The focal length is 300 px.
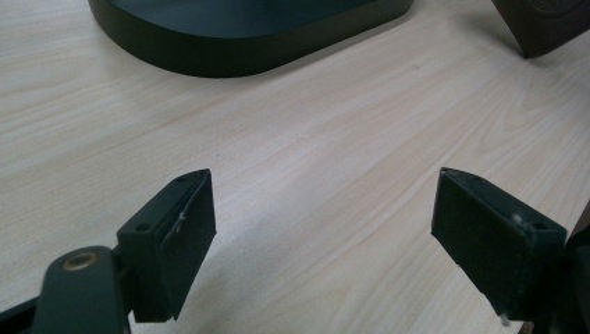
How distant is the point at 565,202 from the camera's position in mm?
198

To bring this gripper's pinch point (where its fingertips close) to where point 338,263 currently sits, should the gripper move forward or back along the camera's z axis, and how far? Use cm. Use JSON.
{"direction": "forward", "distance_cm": 3.0}

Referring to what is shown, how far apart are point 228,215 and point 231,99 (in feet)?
0.236

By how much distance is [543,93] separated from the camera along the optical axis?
0.858 ft

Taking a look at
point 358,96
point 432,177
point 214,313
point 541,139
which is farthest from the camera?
point 541,139

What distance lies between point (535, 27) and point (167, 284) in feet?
1.117

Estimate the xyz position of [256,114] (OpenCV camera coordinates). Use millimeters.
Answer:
(-23, -31, 177)

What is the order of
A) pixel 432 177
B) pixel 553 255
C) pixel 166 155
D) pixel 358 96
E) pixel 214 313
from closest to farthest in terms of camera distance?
pixel 553 255 < pixel 214 313 < pixel 166 155 < pixel 432 177 < pixel 358 96

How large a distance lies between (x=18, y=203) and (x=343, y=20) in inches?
8.21

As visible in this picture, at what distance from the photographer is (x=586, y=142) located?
9.38 inches

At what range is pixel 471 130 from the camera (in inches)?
8.44

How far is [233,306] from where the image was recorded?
4.91 inches

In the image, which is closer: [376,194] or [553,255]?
[553,255]

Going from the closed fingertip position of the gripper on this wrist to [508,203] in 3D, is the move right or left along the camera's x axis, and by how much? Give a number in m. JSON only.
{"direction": "right", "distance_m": 0.042}

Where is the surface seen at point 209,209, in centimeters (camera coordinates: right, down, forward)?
(-2.6, 1.3, 9.2)

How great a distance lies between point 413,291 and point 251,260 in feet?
0.261

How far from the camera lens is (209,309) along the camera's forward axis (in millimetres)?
122

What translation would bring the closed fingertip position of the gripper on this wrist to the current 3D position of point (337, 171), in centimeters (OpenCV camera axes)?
(1.4, -0.5, 5.6)

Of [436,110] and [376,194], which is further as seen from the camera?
[436,110]

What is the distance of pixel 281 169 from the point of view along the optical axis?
0.163 m

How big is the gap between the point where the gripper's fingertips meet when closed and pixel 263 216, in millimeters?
45

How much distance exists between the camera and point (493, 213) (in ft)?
0.231

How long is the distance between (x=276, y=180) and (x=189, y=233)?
83 mm

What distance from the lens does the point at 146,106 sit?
0.162 meters

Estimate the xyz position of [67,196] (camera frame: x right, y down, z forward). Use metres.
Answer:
(-0.099, 0.013, 0.131)

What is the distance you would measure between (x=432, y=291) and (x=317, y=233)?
62mm
